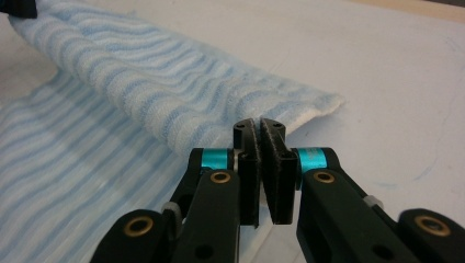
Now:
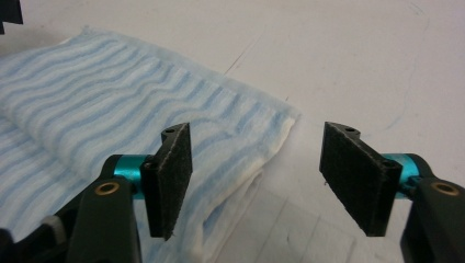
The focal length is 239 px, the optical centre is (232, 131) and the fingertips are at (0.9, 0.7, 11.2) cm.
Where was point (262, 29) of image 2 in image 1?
[286, 51]
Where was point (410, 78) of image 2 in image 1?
[444, 123]
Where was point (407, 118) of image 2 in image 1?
[438, 170]
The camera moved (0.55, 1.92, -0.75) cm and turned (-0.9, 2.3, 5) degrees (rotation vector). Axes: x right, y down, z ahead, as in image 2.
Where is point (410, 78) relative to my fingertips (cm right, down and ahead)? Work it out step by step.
In image 1: (444, 123)
Lens distortion: small
Corrected for the turn = (444, 123) rotated by (0.9, -2.3, -5) degrees = (426, 102)
Disparity in y = 102 - 78 = 24 px
Pixels from centre = 102 - 131 = -29 px
Depth = (focal length · move down - pixels from centre · move ahead) / disparity = (239 · 1.92 - (-29) · (-0.75)) / 24 = (458.88 - 21.75) / 24 = 437.13 / 24 = 18.2 cm
Right of the camera ≈ 13.7 cm
Down from the camera ≈ -4.1 cm
From the fingertips = (right, down, depth) - fingertips = (13.7, -4.1, 18.2) - (0.9, 0.7, 11.2) = (12.8, -4.8, 7.0) cm
Would closing now pinch that exact spot? no
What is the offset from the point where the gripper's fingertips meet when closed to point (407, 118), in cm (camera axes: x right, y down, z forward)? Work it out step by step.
In image 1: (438, 170)
Lens distortion: small
Corrected for the turn = (438, 170) rotated by (0.9, -2.3, -5) degrees = (424, 148)
Disparity in y = 148 - 118 = 30 px
Pixels from centre = 148 - 131 = 17 px
Depth = (focal length · move down - pixels from centre · move ahead) / disparity = (239 · 1.92 - 17 · (-0.75)) / 30 = (458.88 - (-12.75)) / 30 = 471.63 / 30 = 15.7 cm
Right of the camera = (x - centre x) · depth / focal length = (407 - 232) · 15.7 / 239 = 11.5 cm
Down from the camera = (y - centre y) · depth / focal length = (118 - 131) · 15.7 / 239 = -0.9 cm
From the fingertips = (right, down, depth) - fingertips = (11.5, -0.9, 15.7) - (0.9, 0.7, 11.2) = (10.6, -1.6, 4.5) cm
Would closing now pinch that exact spot? no
